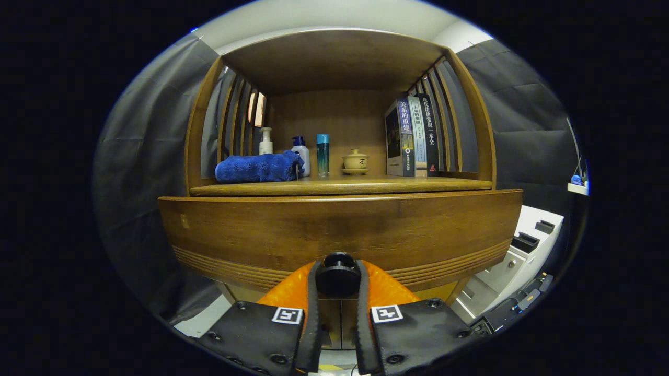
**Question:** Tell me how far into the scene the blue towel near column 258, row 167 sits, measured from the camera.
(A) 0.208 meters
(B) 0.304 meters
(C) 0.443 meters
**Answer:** (B)

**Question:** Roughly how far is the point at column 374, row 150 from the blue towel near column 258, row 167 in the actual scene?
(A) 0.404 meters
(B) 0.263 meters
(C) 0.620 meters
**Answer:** (A)

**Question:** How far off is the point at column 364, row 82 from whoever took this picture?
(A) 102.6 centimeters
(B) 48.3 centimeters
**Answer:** (B)

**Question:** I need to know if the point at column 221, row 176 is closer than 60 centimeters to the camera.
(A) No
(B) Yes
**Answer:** (B)

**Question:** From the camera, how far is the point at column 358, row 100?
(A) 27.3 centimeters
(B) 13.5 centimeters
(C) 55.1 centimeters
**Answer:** (C)

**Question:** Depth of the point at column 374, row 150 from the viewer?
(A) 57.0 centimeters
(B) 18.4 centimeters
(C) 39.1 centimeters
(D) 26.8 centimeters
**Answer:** (A)

